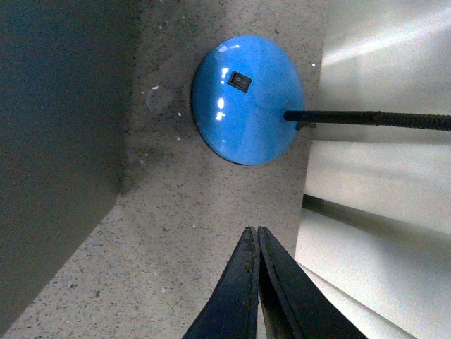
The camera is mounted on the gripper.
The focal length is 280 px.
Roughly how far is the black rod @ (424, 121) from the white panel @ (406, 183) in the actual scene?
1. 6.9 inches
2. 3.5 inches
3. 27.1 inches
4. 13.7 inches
2
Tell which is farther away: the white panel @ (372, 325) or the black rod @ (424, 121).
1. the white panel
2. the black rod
1
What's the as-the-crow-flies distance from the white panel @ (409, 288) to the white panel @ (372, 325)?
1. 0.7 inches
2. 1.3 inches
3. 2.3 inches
3
